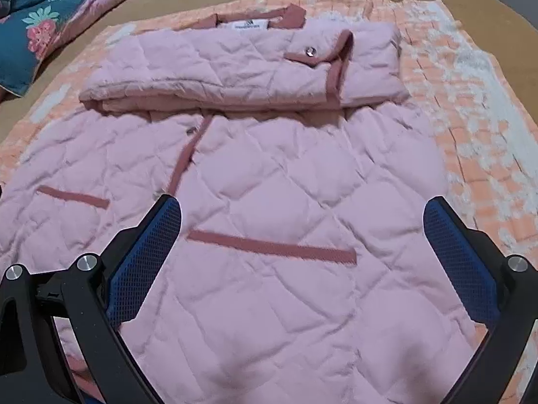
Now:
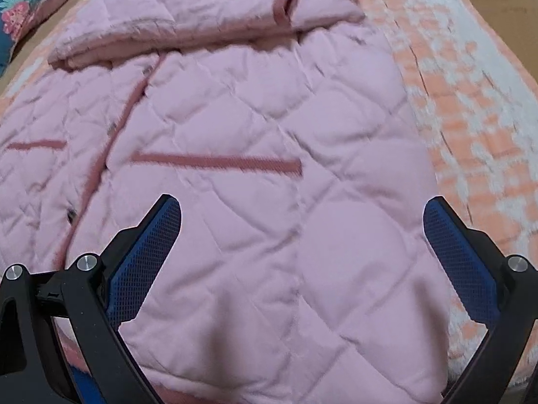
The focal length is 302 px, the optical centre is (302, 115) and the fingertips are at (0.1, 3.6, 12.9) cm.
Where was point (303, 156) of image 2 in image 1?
[357, 246]
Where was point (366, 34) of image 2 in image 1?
[412, 118]
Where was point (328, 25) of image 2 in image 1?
[375, 104]
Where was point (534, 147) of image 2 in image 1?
out of view
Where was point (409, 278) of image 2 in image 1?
[445, 354]
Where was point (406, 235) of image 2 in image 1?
[443, 318]
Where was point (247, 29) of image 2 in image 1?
[297, 104]
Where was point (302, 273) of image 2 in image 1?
[358, 350]
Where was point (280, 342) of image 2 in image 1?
out of view
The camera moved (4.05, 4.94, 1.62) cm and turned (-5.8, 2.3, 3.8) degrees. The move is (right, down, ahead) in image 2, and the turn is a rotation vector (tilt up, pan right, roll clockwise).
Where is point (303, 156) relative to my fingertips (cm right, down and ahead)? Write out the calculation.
Match in image 1: (357, 246)
Lens distortion: too large to triangulate
Estimated depth: about 21.4 cm
Right of the camera = (x - centre x) * depth / focal length = (303 - 302) * 21.4 / 302 = 0.1 cm
Down from the camera = (y - centre y) * depth / focal length = (156 - 115) * 21.4 / 302 = 2.9 cm
From the fingertips = (right, down, depth) - fingertips = (0.1, 2.9, 21.4) - (0.1, 3.6, 12.9) = (0.0, -0.7, 8.5) cm
Is that point where the fingertips would close? no
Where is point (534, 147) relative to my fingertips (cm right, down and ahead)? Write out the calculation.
Match in image 1: out of view, so can't triangulate
Estimated depth: about 21.6 cm
Right of the camera: about 21.4 cm
Down from the camera: about 2.9 cm
From the fingertips = (right, down, depth) - fingertips = (21.4, 2.9, 21.6) - (0.1, 3.6, 12.9) = (21.3, -0.7, 8.7) cm
Is that point where the fingertips would close? no
